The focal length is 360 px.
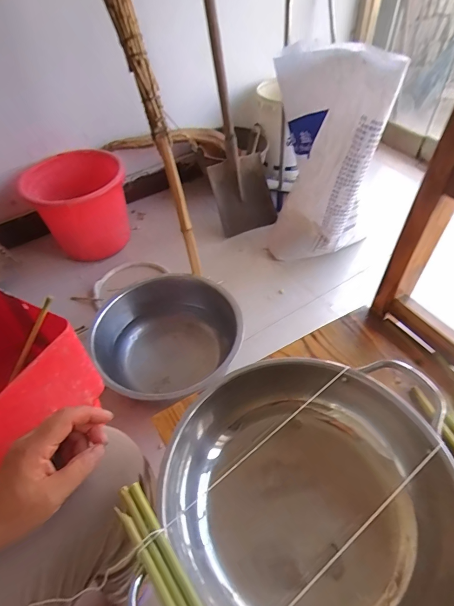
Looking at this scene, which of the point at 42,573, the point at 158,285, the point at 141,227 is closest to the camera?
the point at 42,573

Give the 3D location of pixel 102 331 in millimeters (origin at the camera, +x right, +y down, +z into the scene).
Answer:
(-341, 77, 996)

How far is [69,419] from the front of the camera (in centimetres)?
33.8

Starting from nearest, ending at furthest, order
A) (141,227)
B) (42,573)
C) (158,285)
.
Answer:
(42,573) < (158,285) < (141,227)

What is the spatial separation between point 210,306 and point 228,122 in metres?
0.65

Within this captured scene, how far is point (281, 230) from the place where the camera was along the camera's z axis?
1239mm

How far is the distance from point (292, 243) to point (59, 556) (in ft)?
3.43

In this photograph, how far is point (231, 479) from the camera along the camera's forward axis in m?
0.40

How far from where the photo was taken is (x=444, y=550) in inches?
12.10

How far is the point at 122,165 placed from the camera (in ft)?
3.92

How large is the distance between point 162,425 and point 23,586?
192 millimetres

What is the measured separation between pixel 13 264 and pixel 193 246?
2.120ft

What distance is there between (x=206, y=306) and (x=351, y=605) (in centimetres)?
82.5

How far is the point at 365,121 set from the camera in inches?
34.44

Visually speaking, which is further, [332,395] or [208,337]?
[208,337]

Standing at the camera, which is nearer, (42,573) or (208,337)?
(42,573)

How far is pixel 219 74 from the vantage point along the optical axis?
1.16 metres

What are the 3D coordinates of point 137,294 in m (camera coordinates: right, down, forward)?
(-0.249, -0.024, 1.020)

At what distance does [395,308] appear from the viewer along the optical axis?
0.53 m

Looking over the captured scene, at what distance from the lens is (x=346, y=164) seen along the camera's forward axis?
0.96m

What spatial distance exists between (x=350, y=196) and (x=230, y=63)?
3.085ft

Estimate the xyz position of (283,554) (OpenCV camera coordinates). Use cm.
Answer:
(5.5, 24.4, 35.4)

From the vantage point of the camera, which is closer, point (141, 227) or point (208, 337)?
point (208, 337)
